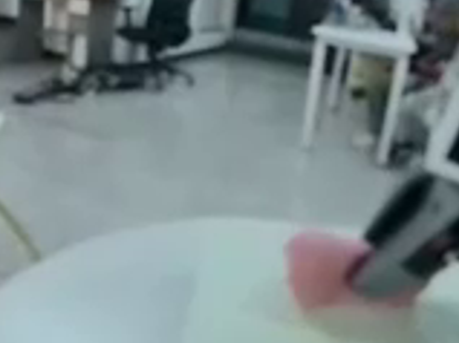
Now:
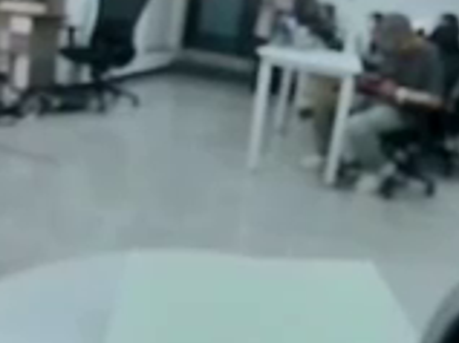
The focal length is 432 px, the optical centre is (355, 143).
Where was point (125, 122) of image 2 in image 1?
[181, 100]
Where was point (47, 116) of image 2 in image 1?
[105, 94]
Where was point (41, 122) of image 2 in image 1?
[99, 100]
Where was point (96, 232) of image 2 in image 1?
[154, 205]
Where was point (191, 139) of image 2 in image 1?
[246, 117]
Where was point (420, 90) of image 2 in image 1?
out of view
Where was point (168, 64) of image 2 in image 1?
[223, 44]
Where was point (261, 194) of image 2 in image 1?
[314, 172]
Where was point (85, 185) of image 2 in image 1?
[143, 161]
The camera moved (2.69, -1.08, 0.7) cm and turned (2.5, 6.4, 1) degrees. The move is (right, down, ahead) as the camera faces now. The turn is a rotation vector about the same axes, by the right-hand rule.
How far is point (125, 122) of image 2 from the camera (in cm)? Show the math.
Match in image 1: (181, 100)
Lens distortion: too large to triangulate
Depth ≈ 303.5 cm
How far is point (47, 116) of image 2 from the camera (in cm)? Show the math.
Match in image 1: (105, 94)
Lens distortion: too large to triangulate
Depth ≈ 275.1 cm
